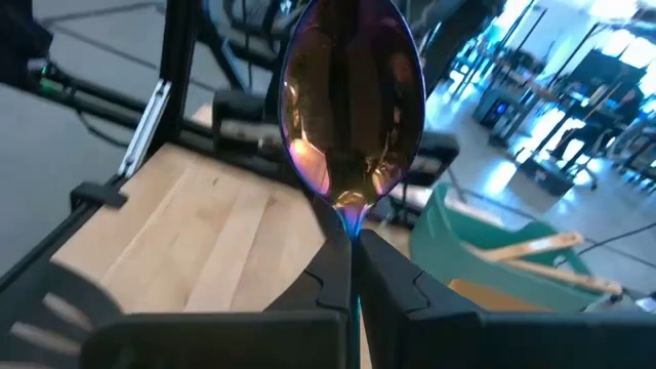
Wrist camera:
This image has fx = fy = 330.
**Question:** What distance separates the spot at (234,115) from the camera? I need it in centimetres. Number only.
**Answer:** 23.2

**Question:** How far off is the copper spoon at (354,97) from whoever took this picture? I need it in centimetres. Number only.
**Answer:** 10.9

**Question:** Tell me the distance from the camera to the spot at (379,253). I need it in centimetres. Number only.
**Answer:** 8.5

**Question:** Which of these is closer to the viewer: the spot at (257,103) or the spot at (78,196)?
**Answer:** spot at (257,103)

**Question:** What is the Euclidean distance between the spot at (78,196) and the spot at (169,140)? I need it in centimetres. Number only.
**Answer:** 18.1

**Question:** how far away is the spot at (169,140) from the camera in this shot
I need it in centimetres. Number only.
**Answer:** 57.0

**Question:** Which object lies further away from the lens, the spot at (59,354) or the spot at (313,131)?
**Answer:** spot at (59,354)

